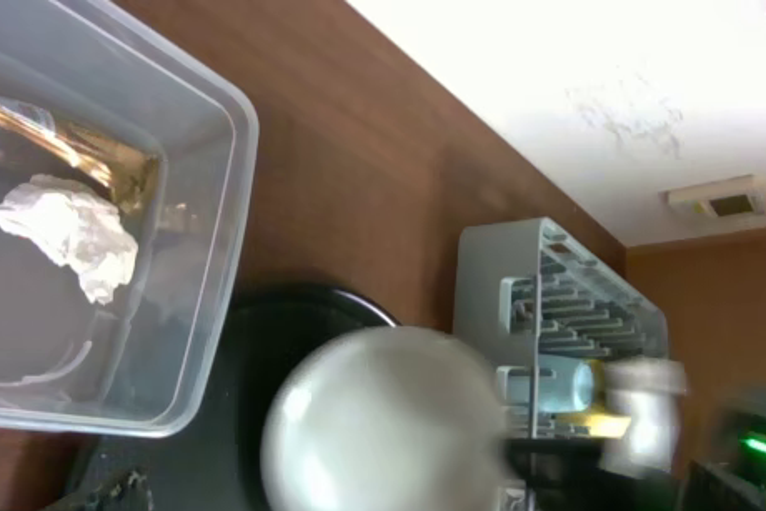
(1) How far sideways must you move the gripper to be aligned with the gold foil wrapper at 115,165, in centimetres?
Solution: 17.4 to the left
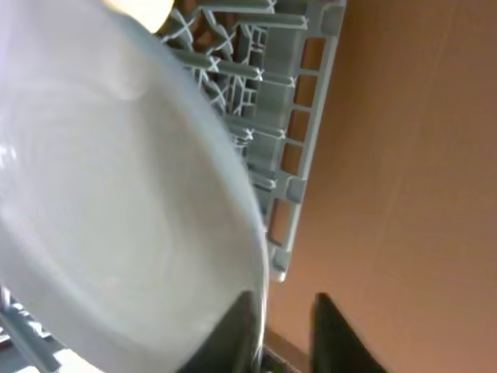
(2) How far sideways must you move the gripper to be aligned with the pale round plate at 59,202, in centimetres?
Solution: 10.8 to the left
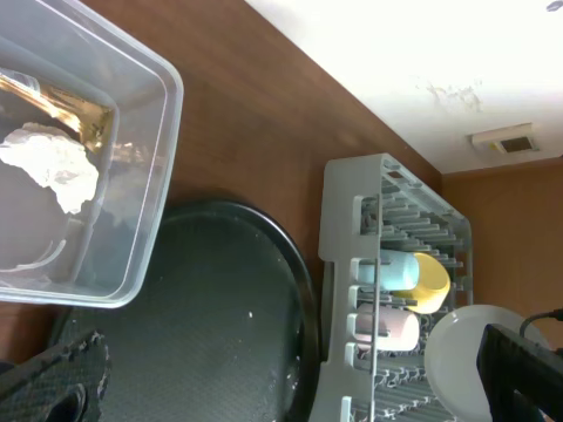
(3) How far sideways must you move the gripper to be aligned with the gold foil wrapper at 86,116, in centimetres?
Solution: 17.4 to the left
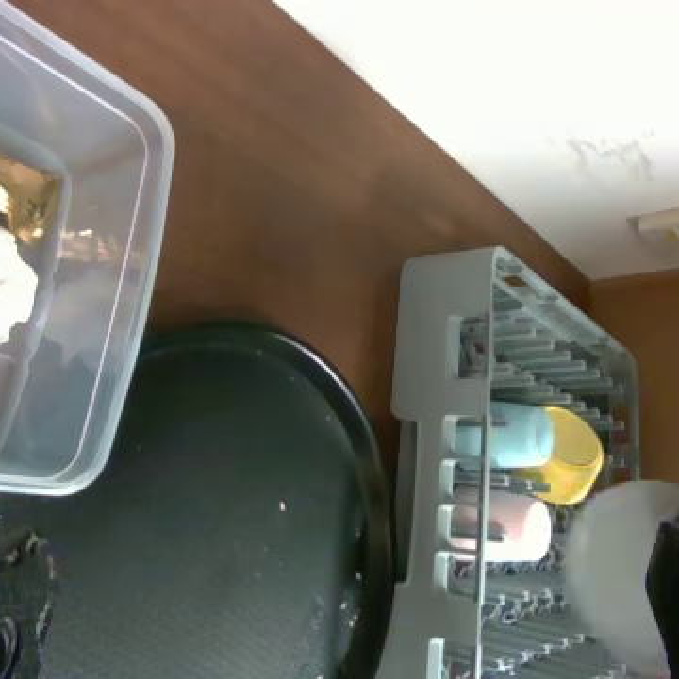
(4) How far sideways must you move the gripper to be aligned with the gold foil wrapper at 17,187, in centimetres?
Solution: 17.4 to the left
